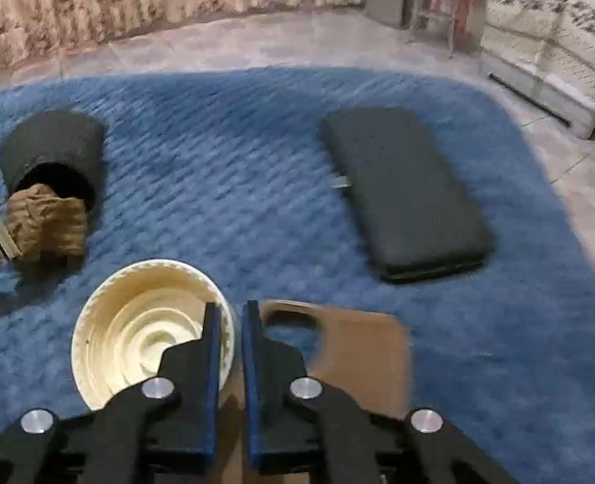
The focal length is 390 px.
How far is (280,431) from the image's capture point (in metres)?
0.073

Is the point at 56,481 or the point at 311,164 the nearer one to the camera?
the point at 56,481

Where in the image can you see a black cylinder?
(54, 158)

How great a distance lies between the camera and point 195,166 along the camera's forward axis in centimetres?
26.9

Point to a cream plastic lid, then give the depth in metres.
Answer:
[151,334], 0.136 metres

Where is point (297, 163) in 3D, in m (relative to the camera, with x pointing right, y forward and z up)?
(0.001, 0.276, 0.055)

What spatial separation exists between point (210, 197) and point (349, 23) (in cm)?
253.3

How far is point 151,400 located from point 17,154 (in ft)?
0.702

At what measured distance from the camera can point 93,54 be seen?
1811 mm

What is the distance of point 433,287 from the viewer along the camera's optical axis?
20.7 centimetres

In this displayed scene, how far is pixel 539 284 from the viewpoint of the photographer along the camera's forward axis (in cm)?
20.9

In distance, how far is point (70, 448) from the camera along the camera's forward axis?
2.36 inches

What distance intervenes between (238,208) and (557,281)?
21.3 cm

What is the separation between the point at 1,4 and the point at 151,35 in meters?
0.952

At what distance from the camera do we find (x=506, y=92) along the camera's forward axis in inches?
67.37

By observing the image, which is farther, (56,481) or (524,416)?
(524,416)

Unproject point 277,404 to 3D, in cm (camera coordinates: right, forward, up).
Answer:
(-0.3, 8.1, -3.6)

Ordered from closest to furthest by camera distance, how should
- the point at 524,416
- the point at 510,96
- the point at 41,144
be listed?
the point at 524,416
the point at 41,144
the point at 510,96

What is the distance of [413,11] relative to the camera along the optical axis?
87.34 inches
